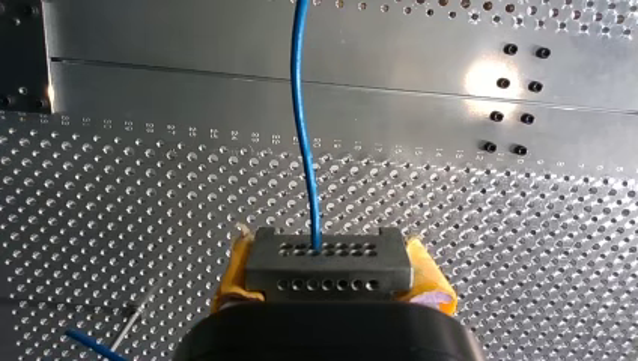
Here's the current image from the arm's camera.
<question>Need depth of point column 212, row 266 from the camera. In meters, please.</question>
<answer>0.480m</answer>
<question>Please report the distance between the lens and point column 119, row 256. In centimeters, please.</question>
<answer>47.5cm</answer>
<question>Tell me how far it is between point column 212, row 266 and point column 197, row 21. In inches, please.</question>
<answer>9.6in</answer>
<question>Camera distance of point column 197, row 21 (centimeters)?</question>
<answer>40.4cm</answer>
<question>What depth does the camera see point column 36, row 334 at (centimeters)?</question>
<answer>50.3cm</answer>
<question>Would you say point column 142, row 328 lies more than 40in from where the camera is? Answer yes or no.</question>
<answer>No</answer>
